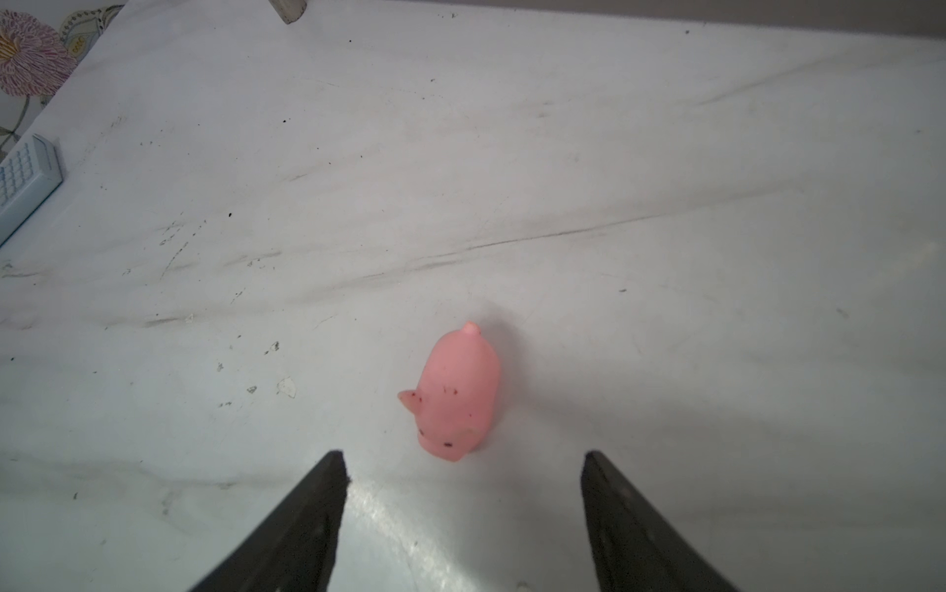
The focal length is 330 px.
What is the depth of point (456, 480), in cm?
13.6
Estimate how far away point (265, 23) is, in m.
0.298
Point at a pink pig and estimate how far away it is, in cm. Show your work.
Location: (451, 401)
Endpoints: (424, 367), (492, 418)
Size in the image = sqrt((492 - 424)^2 + (418 - 367)^2) = 85 px
Physical size ≈ 3.1 cm
Distance from the camera = focal length * physical size / size in the image = 330 * 3.1 / 85 = 12.0 cm
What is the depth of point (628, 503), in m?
0.075
